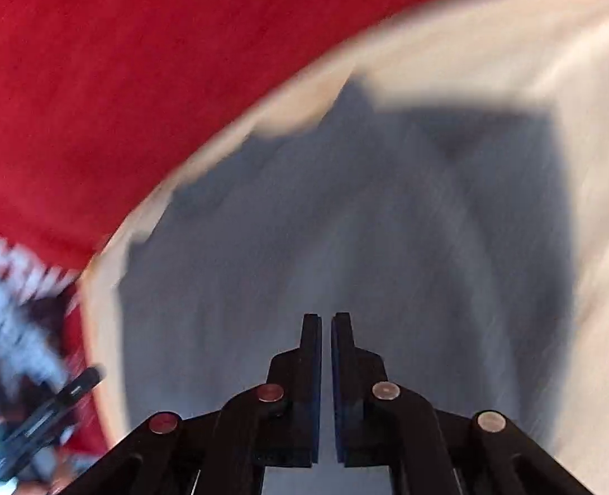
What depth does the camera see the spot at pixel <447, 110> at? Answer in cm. Looks like 17.0 cm.
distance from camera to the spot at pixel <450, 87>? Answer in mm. 168 mm, roughly.
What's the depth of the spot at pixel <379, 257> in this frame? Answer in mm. About 192 mm.
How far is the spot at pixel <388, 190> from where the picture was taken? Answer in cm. It's roughly 19.2 cm from the lens.
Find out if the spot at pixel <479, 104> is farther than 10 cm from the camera Yes
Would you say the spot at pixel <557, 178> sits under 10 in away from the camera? Yes
